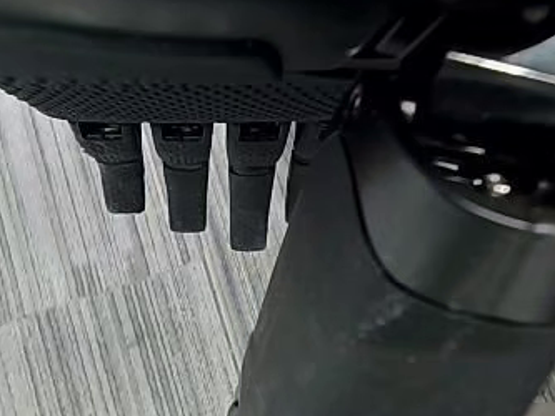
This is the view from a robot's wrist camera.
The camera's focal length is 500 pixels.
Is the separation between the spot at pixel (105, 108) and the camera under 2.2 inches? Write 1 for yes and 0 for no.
0
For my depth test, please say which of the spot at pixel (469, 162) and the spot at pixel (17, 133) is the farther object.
the spot at pixel (17, 133)
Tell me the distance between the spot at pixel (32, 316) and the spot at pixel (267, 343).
23.2 inches
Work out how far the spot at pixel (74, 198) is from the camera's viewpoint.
23.0 inches
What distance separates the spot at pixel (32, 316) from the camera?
22.6 inches
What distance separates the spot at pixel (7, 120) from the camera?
23.7 inches
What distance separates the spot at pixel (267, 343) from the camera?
2.8 inches
